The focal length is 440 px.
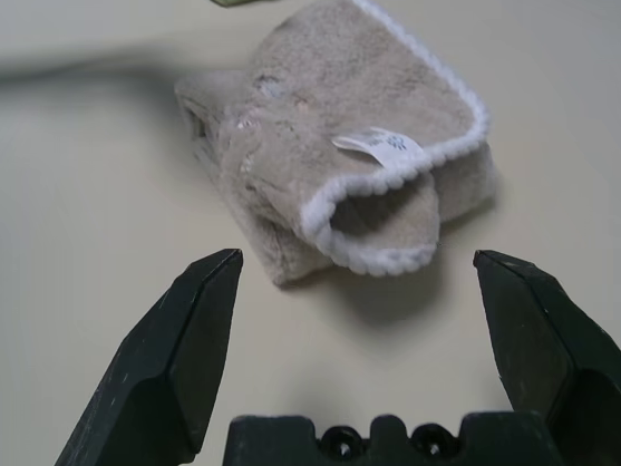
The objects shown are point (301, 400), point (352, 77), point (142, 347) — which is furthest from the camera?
point (352, 77)

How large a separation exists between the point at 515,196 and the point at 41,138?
29.0 cm

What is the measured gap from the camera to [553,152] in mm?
278

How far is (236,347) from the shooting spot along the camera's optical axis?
17.8 cm

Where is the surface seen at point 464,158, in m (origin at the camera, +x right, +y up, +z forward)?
(0.073, 0.035, 0.207)

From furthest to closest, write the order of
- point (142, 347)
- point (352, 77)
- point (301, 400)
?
1. point (352, 77)
2. point (301, 400)
3. point (142, 347)

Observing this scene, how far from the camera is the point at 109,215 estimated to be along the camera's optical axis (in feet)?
0.749

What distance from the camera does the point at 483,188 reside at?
0.225 metres

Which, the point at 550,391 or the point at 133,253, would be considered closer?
the point at 550,391

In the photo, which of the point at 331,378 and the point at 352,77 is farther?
the point at 352,77

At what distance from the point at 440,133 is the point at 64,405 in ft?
0.641

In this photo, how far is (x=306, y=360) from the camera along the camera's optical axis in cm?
17.4

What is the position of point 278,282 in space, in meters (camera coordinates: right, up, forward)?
(-0.015, -0.023, 0.199)

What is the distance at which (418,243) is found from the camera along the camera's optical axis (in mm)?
177

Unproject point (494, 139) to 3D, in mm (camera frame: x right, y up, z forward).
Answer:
(120, 61, 285)

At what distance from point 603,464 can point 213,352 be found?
0.250 feet

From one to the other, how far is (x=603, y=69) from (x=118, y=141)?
0.387m

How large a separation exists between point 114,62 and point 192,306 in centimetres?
33.0

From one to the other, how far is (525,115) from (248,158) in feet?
0.715

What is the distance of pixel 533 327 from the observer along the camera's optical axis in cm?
9.0

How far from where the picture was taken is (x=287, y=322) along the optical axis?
186 mm

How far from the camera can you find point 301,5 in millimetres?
450
